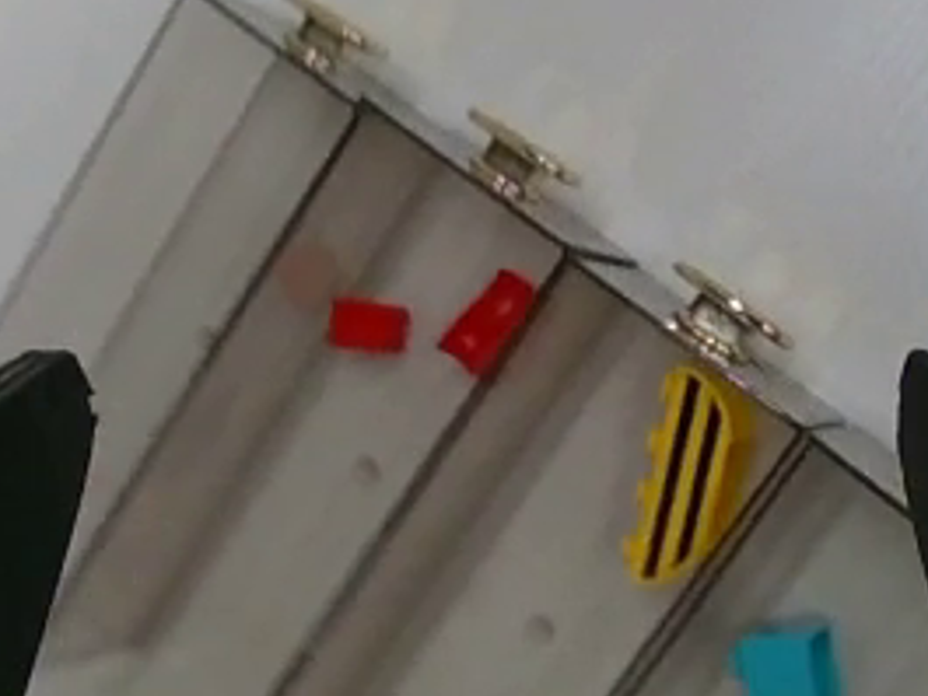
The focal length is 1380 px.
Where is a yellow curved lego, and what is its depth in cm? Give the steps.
Pixel: (702, 449)
Opposite edges: (653, 471), (738, 492)
Size in the image = √((738 − 653)² + (492 − 471)²) = 88 px
Physical size ≈ 2.5 cm
Depth = focal length × physical size / size in the image = 1380 × 2.5 / 88 = 39.2 cm
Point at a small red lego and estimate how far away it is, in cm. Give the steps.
Pixel: (492, 320)
Opposite edges: (461, 362), (519, 275)
Size in the image = √((519 − 461)² + (362 − 275)²) = 105 px
Physical size ≈ 3.3 cm
Depth = focal length × physical size / size in the image = 1380 × 3.3 / 105 = 43.4 cm
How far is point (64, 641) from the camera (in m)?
0.499
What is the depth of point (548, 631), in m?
0.427
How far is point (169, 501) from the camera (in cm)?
48.6
